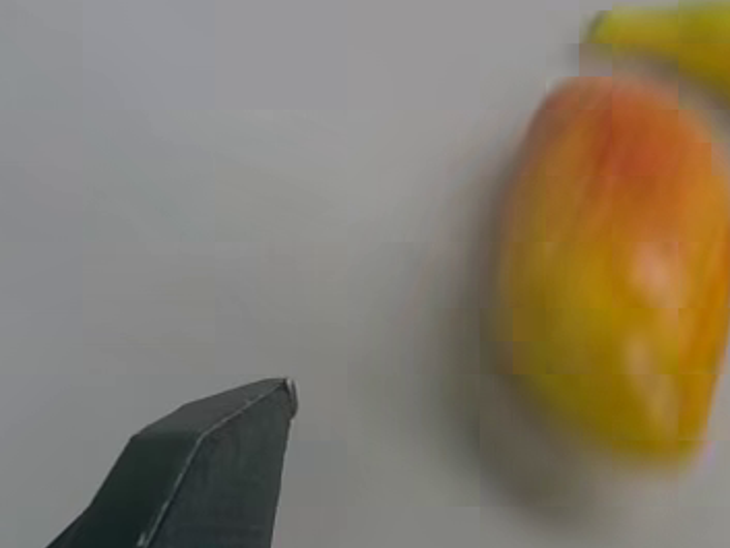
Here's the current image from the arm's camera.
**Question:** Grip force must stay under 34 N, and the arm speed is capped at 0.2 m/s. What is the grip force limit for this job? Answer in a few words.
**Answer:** 34 N

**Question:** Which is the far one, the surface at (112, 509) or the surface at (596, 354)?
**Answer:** The surface at (596, 354)

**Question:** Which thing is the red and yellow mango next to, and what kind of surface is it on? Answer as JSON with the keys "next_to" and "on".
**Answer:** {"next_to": "banana", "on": "plain grey surface"}

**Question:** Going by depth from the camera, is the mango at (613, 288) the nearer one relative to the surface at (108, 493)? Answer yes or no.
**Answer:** No

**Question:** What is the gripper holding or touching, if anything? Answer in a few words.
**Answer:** Nothing that can be seen

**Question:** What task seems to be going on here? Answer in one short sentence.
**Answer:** The robot seems to be moving near some fruit, perhaps to pick a piece up.

